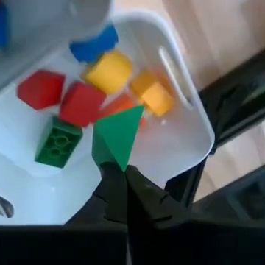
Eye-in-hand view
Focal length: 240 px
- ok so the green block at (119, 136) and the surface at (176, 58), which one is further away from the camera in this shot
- The surface at (176, 58)
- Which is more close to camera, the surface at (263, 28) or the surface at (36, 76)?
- The surface at (36, 76)
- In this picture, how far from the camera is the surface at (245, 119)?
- Approximately 28.4 centimeters
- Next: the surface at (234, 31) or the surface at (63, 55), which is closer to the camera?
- The surface at (63, 55)
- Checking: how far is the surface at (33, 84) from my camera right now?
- Approximately 19.4 centimeters
